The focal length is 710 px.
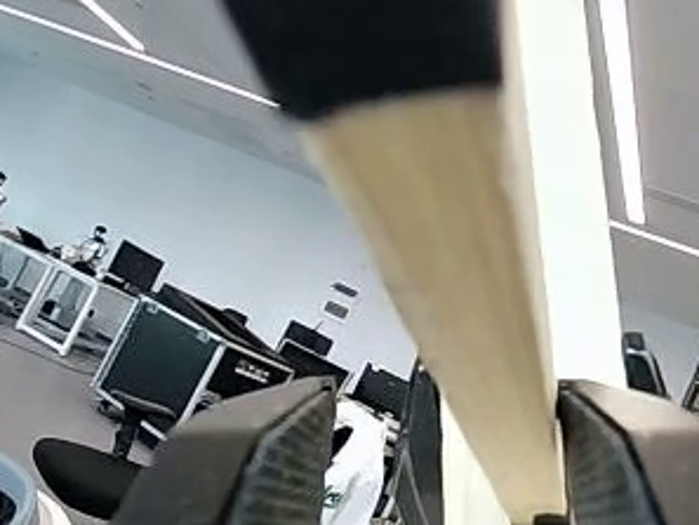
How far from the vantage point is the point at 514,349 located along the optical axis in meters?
0.070

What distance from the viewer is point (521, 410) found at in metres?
0.082

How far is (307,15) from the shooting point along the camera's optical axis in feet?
0.144

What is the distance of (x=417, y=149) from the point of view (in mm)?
51

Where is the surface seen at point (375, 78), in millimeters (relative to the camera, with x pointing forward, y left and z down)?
(47, -2, -11)

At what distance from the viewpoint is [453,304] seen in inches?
2.54

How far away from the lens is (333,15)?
44 millimetres

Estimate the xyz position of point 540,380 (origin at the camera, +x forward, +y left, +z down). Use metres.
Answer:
(0.077, -0.021, 0.013)

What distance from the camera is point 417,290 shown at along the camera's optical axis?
6.3 centimetres

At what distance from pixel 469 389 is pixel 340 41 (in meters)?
0.045

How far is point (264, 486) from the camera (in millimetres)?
69

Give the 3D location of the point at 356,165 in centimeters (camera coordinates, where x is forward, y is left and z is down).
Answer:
(5.2, -0.1, -0.7)

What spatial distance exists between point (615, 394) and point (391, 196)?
45 mm

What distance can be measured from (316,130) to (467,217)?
0.014 metres

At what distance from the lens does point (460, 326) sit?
0.067 m
